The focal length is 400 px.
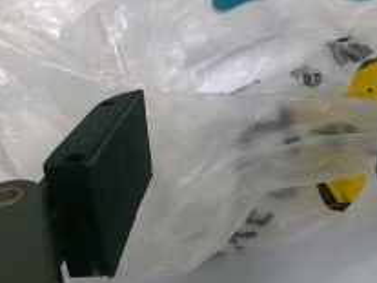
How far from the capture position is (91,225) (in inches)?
3.11

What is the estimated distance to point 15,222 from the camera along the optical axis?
0.227 feet

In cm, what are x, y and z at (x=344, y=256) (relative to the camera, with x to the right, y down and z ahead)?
(7.3, 5.4, 17.8)

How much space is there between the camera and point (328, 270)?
175 mm

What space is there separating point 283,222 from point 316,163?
0.035 meters

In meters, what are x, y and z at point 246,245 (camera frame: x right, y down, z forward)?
(0.027, 0.047, 0.180)

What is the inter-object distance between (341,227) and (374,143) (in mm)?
47

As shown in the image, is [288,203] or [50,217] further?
[288,203]

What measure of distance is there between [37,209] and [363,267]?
0.156 meters

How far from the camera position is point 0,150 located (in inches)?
7.38

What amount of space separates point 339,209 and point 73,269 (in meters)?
0.139

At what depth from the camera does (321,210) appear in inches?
7.43

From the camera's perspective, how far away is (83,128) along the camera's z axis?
0.089 m

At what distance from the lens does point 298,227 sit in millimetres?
186

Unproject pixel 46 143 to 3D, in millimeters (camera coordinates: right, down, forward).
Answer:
(-64, 1, 189)

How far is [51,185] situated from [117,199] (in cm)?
1.6

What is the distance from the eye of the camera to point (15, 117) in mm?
192

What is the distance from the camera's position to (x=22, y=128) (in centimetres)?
19.1

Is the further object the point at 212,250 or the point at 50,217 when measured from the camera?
the point at 212,250
